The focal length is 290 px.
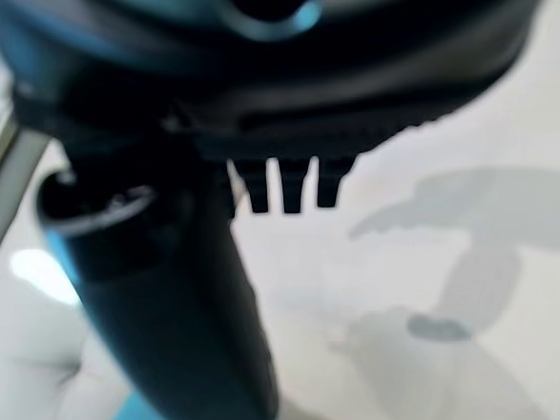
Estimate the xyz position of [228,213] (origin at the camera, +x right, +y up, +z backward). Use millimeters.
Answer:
(-14, -1, -79)

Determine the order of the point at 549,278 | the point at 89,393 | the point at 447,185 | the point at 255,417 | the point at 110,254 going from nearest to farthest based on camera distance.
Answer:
the point at 110,254 < the point at 255,417 < the point at 549,278 < the point at 447,185 < the point at 89,393

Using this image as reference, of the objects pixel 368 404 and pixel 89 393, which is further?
pixel 89 393

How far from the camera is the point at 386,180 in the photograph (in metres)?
0.324

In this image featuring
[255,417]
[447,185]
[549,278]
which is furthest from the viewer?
[447,185]

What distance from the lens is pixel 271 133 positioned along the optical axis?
0.209 feet

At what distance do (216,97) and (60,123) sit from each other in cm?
2.9

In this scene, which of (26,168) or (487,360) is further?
(26,168)

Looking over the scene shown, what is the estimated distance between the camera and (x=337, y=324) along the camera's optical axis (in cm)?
31.1

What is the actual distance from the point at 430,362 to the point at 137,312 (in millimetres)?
255

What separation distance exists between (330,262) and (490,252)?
0.531 ft

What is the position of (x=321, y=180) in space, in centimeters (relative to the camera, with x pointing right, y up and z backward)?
(2.2, 1.5, -14.9)

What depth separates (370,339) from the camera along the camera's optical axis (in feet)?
0.915

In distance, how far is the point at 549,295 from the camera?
0.644 feet

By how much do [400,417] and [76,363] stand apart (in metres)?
0.452

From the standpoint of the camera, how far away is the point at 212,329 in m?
0.074

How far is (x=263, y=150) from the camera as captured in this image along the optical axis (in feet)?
0.226

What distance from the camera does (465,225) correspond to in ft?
0.821

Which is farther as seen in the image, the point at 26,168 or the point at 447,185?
the point at 26,168

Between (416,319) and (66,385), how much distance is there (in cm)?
49.8

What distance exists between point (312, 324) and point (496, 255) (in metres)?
0.200

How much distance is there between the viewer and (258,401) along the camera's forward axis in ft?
0.306

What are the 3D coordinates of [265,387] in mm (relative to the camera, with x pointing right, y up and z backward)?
(-5, -59, -95)
